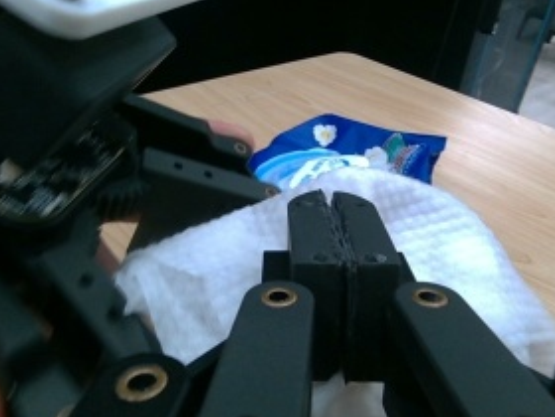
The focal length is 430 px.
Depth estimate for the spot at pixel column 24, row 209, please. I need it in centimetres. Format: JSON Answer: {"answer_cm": 7.9}
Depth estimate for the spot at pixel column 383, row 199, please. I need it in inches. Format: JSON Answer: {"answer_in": 4.9}
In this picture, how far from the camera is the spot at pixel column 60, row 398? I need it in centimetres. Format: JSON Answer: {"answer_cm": 7.0}
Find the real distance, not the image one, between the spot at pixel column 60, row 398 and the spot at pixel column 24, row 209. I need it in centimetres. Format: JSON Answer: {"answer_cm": 3.3}
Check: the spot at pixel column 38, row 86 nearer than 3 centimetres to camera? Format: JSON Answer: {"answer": false}
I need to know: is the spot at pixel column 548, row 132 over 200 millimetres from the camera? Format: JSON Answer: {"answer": true}
